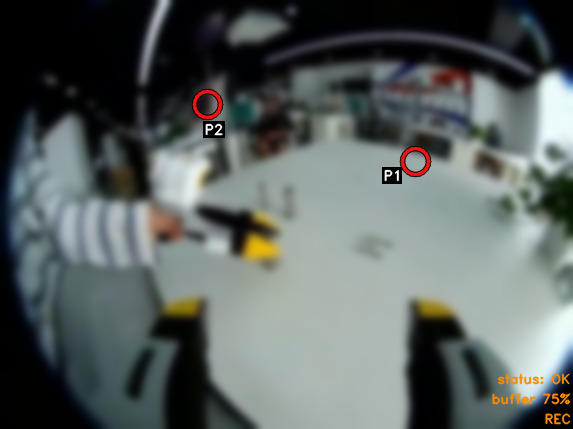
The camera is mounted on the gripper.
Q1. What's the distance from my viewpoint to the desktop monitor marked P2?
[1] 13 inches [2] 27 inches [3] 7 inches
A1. [2] 27 inches

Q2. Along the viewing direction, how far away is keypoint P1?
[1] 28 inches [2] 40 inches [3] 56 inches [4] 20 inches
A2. [1] 28 inches

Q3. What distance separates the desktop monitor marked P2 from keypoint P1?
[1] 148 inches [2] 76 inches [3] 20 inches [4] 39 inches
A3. [4] 39 inches

